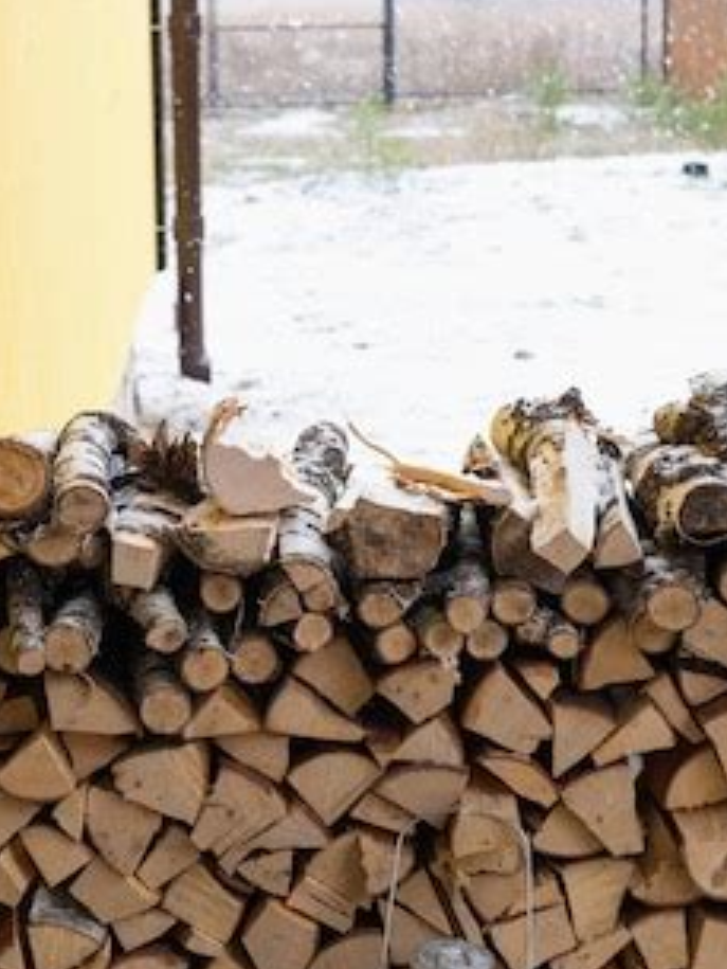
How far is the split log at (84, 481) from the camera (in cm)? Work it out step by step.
Opposite edges: (102, 412), (66, 532)
Actual size ≈ 13.9 cm
Apparent size = √((102 − 66)² + (532 − 412)²) = 125 px
Focal length ≈ 2260 px
Depth = focal length × actual size ÷ apparent size = 2260 × 13.9 ÷ 125 = 251.3 cm
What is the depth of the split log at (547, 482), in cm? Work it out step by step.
Opposite edges: (520, 400), (581, 567)
Actual size ≈ 20.8 cm
Apparent size = √((581 − 520)² + (567 − 400)²) = 178 px
Depth = focal length × actual size ÷ apparent size = 2260 × 20.8 ÷ 178 = 264.1 cm
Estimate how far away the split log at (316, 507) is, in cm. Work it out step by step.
Opposite edges: (317, 423), (308, 609)
Actual size ≈ 20.5 cm
Apparent size = √((317 − 308)² + (609 − 423)²) = 186 px
Depth = focal length × actual size ÷ apparent size = 2260 × 20.5 ÷ 186 = 249.1 cm
